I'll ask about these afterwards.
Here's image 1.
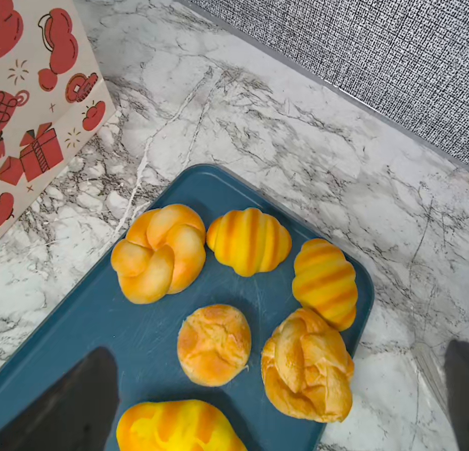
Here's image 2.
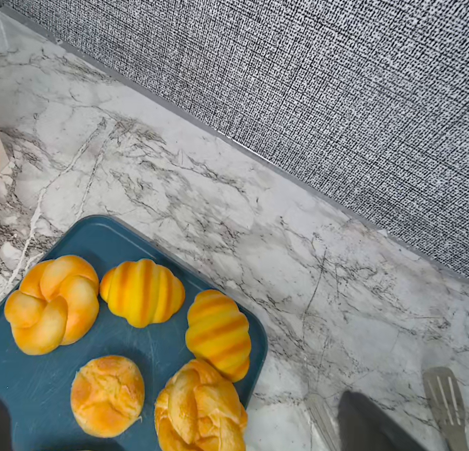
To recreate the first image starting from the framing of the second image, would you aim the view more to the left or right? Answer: left
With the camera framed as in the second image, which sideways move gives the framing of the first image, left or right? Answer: left
